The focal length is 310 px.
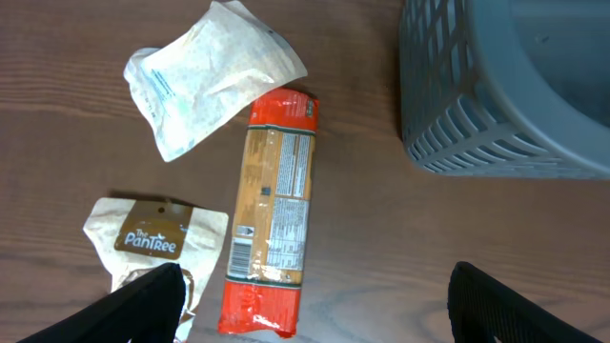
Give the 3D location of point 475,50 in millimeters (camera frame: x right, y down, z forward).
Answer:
(70, -51, 128)

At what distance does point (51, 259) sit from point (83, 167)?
0.391ft

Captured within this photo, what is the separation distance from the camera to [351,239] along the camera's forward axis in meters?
0.38

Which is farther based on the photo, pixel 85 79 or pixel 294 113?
pixel 85 79

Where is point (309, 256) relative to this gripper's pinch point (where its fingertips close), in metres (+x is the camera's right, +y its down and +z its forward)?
(0.003, 0.070, 0.284)

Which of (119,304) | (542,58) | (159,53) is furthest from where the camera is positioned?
(542,58)

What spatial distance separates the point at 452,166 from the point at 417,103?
6.8 centimetres

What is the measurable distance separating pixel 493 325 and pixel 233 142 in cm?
36.7

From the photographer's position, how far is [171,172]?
1.298ft

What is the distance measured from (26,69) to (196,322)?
0.41 m

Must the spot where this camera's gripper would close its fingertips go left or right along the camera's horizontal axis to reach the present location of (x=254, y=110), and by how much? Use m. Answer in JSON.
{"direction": "left", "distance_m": 0.065}

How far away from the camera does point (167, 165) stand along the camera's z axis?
0.40 meters

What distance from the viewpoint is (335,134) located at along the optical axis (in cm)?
40.4

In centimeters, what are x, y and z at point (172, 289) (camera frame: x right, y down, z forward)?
(-4.0, 3.5, 9.1)

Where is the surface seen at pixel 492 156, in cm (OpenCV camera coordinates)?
(12.4, -1.0, 20.6)

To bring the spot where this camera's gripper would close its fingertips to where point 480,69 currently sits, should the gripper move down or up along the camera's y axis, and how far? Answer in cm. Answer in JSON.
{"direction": "up", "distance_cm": 7.6}

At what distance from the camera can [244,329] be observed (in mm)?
342

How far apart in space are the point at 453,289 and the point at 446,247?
0.32 metres

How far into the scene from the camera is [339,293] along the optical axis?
1.219ft

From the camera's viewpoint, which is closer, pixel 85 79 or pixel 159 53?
pixel 159 53

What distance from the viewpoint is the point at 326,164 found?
39.7 centimetres

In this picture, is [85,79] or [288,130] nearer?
[288,130]

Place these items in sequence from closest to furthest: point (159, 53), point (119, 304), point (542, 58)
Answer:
1. point (119, 304)
2. point (159, 53)
3. point (542, 58)

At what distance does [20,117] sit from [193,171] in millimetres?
249

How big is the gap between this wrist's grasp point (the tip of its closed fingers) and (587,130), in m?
0.12

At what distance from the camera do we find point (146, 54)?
378 millimetres

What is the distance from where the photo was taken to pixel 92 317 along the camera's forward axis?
6.3 centimetres
